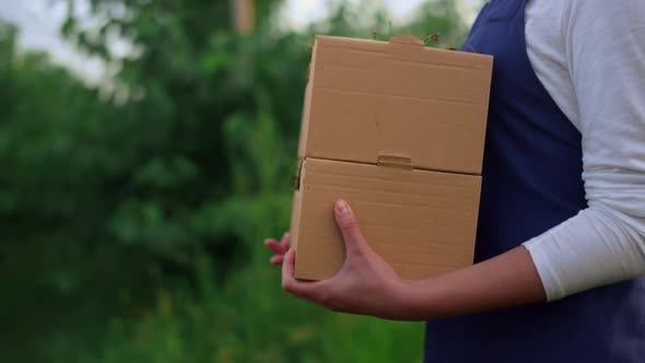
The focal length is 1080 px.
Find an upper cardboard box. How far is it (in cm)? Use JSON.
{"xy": [397, 104], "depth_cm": 121.2}
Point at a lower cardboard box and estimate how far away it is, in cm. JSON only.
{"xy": [385, 217], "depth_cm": 120.7}
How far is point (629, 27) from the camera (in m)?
1.072
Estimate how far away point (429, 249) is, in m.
1.210
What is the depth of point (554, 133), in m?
1.169
